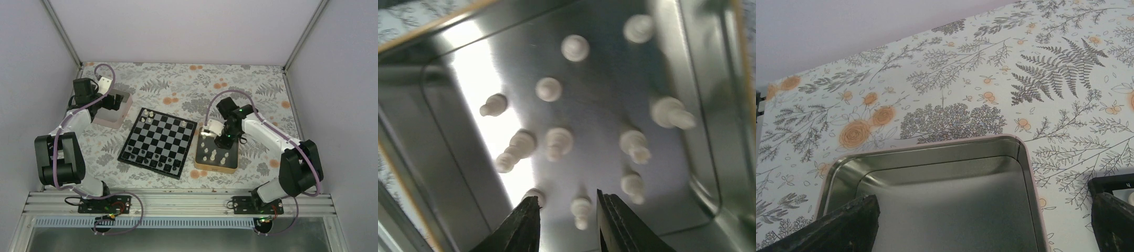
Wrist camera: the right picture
(1) Is the pinkish silver tin at pixel (929, 152) within a radius of 9 cm around the gripper fingertips?
1: No
2: Yes
Solution: 1
